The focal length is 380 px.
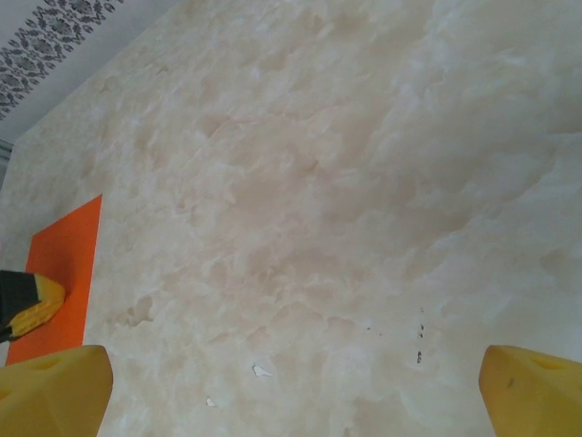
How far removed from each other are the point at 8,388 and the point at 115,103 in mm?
558

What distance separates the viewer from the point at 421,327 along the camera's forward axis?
21.0cm

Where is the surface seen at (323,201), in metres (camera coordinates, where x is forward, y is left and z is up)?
(0.276, -0.024, 0.013)

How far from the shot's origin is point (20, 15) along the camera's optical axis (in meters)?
0.574

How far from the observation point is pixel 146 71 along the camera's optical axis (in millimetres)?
520

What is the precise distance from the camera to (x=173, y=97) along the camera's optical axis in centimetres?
45.4

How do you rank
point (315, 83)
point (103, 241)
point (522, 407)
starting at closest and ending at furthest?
point (522, 407)
point (315, 83)
point (103, 241)

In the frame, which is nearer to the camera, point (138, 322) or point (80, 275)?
point (138, 322)

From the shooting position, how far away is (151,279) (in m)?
0.370

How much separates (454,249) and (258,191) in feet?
0.544

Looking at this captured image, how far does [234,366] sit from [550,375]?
23.9cm

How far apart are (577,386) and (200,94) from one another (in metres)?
0.417

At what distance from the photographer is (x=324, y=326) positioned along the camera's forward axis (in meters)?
0.245

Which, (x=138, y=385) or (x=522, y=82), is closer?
(x=522, y=82)

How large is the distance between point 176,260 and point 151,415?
5.22 inches

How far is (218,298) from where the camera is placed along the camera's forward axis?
0.309 metres

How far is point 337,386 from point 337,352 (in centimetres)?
1.9

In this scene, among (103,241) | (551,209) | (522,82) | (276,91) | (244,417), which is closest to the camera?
(551,209)

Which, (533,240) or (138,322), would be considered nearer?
(533,240)

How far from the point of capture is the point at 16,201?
0.681 metres

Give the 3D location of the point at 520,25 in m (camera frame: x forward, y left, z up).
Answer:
(0.229, -0.141, 0.118)

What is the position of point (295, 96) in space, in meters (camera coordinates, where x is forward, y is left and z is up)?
(0.327, -0.004, 0.105)

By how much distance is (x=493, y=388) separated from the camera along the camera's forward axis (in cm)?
8.8
